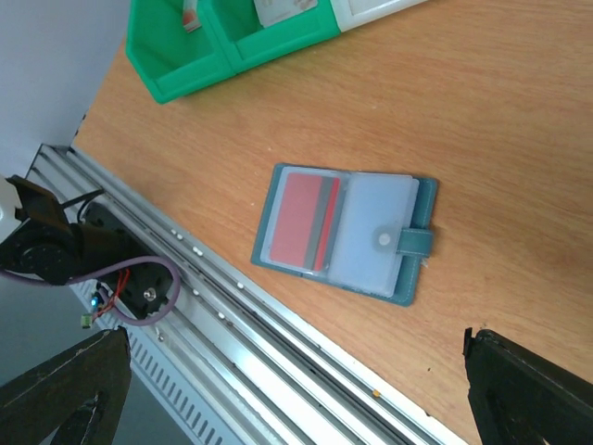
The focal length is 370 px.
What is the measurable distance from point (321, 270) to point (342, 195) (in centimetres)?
6.8

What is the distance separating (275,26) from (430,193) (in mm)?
217

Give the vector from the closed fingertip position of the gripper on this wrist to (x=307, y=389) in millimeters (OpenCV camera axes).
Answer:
(11, 113, 219)

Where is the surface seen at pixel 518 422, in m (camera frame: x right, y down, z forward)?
(0.048, 0.044, 0.077)

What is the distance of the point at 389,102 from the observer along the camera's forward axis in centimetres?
32.8

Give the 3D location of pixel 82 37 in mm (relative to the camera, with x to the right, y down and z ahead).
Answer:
(-344, -296, 586)

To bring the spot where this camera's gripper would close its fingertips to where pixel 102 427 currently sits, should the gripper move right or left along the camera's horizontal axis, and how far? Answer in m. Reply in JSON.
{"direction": "left", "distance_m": 0.044}

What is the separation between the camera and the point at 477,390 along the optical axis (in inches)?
3.42

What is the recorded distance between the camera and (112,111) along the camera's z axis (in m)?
0.542

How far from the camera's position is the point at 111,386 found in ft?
0.282

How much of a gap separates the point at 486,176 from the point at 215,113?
30.2 centimetres

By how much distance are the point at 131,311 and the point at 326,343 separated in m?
0.241

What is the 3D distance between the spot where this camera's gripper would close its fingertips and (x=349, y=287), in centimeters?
20.9

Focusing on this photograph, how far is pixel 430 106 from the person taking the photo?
1.013ft

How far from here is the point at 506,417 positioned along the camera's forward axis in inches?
3.12

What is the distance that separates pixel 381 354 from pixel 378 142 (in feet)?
0.591

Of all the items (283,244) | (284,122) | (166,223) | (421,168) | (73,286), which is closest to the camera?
(421,168)

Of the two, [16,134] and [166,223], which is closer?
[166,223]

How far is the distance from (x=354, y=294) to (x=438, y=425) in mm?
112

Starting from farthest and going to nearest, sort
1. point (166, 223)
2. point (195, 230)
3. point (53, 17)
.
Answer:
point (53, 17), point (166, 223), point (195, 230)

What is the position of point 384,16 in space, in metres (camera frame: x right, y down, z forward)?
(0.081, -0.182, 0.324)

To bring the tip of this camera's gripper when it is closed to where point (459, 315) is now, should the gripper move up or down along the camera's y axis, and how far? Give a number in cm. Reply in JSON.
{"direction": "down", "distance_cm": 3.7}

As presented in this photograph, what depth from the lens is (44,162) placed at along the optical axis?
61.5 centimetres

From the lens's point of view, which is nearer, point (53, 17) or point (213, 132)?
point (213, 132)

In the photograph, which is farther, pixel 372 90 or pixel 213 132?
pixel 213 132

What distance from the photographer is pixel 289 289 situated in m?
0.340

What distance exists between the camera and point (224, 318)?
375mm
